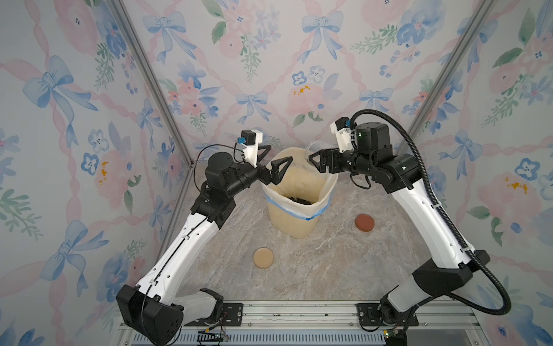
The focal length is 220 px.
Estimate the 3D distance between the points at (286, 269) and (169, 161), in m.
0.767
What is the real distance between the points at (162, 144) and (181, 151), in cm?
16.2
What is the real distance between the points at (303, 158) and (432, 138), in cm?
68.1
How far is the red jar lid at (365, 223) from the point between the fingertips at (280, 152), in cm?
58.3
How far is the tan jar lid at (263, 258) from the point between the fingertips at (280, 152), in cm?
46.4
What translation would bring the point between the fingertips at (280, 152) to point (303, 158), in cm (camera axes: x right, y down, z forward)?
7.6, 0.9, 6.8
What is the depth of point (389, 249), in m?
0.916
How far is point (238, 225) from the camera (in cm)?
98.4
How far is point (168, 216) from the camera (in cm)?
106.9
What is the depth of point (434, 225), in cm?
42.4
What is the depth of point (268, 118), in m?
1.062
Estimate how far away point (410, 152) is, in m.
1.142
